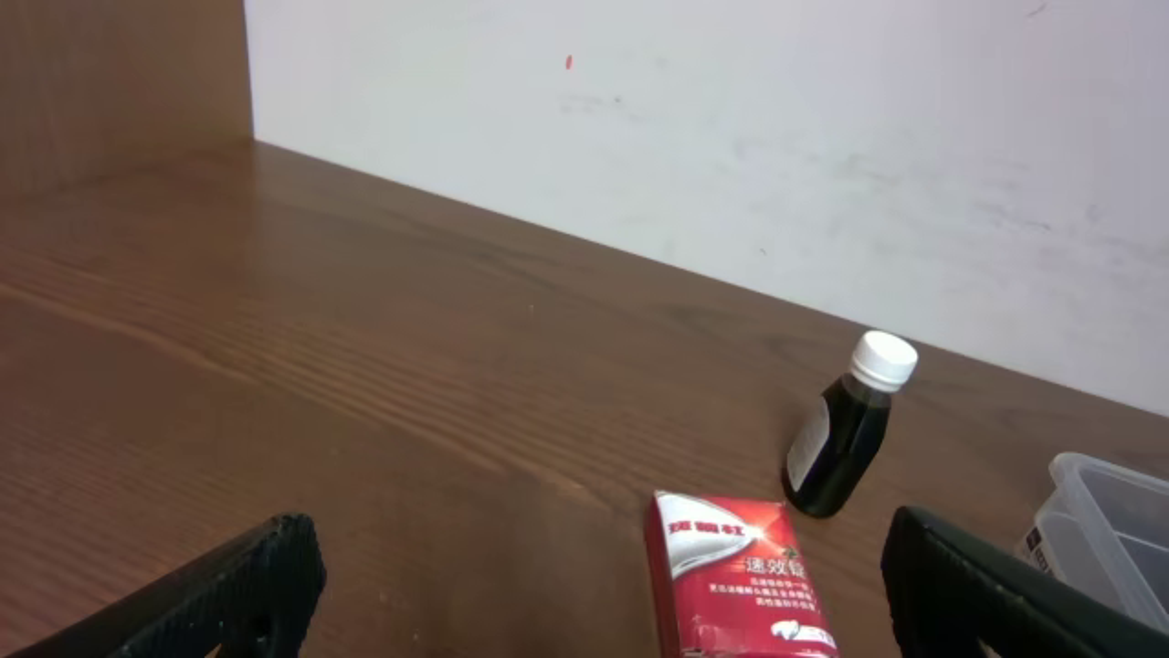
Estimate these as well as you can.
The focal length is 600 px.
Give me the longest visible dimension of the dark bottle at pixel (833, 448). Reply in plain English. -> It's about 11 cm long.
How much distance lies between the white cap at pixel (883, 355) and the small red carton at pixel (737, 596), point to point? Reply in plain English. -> Best guess: 15 cm.
